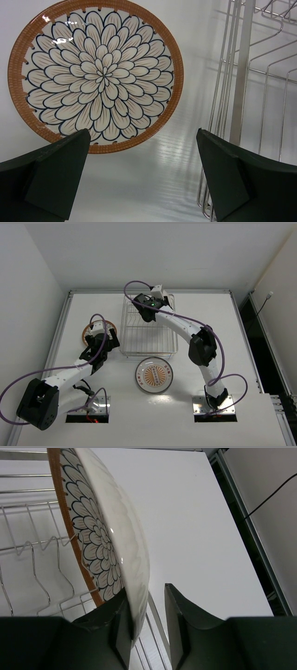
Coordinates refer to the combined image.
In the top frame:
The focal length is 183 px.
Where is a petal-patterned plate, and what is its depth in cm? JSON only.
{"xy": [96, 76], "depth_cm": 24.3}
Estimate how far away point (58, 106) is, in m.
0.225
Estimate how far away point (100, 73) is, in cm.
24.4
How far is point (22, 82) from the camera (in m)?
0.210
